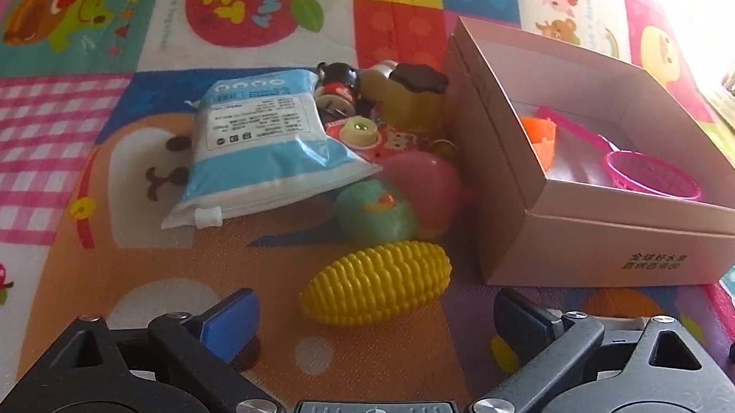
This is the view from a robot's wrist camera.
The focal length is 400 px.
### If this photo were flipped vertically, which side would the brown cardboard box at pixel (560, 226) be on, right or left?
Right

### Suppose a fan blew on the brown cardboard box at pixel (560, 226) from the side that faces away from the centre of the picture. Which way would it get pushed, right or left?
Left

